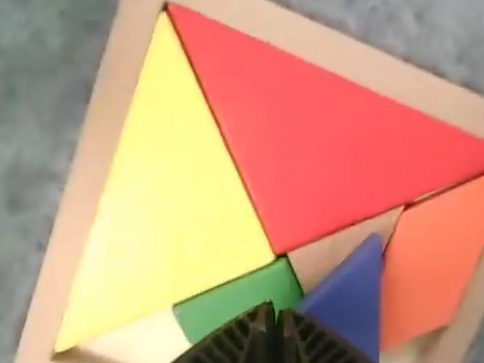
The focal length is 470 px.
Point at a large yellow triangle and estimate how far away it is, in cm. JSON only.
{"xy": [169, 202], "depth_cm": 12.7}
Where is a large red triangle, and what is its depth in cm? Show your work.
Pixel: (314, 138)
Edge pixels: (270, 241), (342, 77)
Apparent size = √((342 − 270)² + (241 − 77)²) = 179 px
True size ≈ 4.7 cm
Distance = focal length × true size ÷ apparent size = 470 × 4.7 ÷ 179 = 12.3 cm
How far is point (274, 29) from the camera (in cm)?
11.9
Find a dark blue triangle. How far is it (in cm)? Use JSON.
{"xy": [345, 295], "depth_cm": 12.0}
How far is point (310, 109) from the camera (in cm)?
12.3
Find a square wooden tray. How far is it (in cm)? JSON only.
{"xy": [73, 228], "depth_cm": 12.9}
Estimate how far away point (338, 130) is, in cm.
12.4
